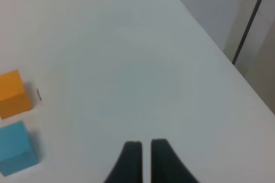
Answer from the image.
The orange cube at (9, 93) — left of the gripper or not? Yep
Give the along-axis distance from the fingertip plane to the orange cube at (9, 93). For the fingertips to be even with the orange cube at (9, 93), the arm must advance 25 centimetres.
